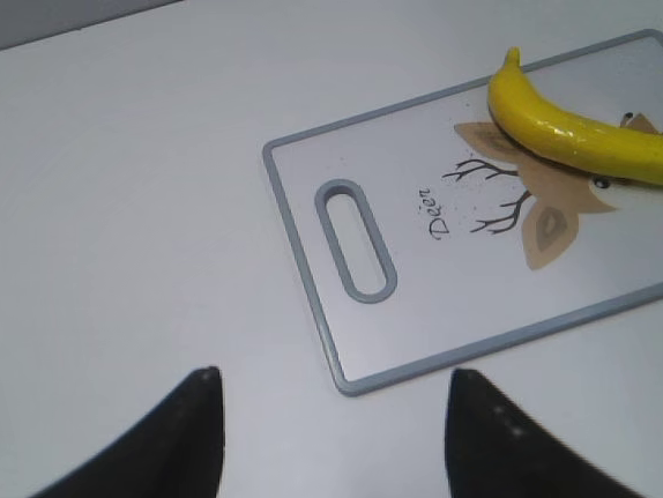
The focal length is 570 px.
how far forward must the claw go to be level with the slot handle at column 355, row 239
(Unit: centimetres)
30.5 cm along the approach axis.
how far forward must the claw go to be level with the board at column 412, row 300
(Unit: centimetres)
26.2 cm along the approach axis.
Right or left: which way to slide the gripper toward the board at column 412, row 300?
Right, no doubt.
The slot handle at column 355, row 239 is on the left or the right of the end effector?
Right, that's it.
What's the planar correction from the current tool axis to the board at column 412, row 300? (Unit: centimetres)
It's 6.0 cm right and 9.4 cm down in the gripper's frame.
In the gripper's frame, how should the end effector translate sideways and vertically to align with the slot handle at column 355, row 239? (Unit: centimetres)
You'd move 2.0 cm right and 6.3 cm down.
